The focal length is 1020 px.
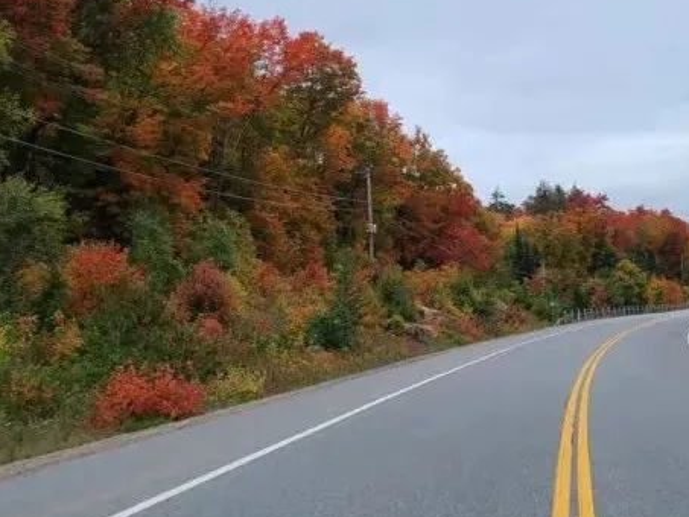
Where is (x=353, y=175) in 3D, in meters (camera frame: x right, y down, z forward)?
(0.61, -5.39, 66.09)

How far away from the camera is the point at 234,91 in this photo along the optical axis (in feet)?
150

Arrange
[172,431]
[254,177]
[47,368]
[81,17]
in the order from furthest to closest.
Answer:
[254,177], [81,17], [47,368], [172,431]

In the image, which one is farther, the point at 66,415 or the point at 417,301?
the point at 417,301

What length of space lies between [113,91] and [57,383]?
20792mm

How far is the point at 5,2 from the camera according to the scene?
122 ft

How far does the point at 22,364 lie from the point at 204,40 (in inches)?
1065

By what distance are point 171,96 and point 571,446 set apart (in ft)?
112

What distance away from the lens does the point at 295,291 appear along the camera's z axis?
45.9 metres

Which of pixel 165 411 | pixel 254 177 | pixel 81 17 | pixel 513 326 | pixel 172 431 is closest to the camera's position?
pixel 172 431

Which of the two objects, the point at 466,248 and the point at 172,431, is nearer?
the point at 172,431

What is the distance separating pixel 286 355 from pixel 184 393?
1283cm

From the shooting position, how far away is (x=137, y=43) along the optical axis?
4236 cm

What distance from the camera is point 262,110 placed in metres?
49.7

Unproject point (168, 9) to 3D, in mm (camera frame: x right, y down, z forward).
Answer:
(-7304, -10322, 42308)

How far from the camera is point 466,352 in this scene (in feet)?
136

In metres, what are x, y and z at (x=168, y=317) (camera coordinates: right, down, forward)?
(-4.74, 1.57, 27.72)

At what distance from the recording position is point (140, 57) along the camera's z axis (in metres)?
42.8

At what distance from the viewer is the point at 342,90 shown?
58514 mm

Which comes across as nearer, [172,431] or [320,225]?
[172,431]

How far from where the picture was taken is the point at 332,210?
62636mm

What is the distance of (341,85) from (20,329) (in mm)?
35630

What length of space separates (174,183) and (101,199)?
3101 mm
